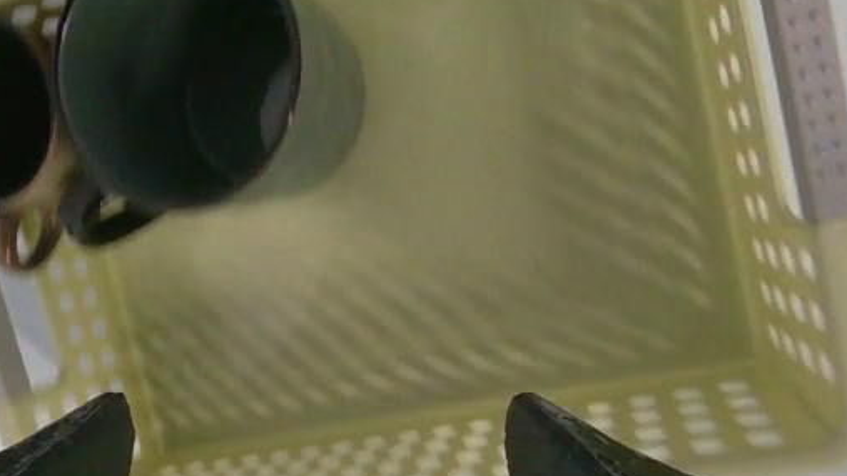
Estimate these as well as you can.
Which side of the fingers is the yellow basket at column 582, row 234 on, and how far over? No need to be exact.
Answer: 10 centimetres to the right.
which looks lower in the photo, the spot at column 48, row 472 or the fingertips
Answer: The spot at column 48, row 472.
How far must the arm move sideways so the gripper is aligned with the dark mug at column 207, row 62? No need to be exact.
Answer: 5 centimetres to the left.
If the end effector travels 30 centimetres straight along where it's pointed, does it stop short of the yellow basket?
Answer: No.
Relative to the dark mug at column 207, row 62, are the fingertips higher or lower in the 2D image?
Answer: Lower.
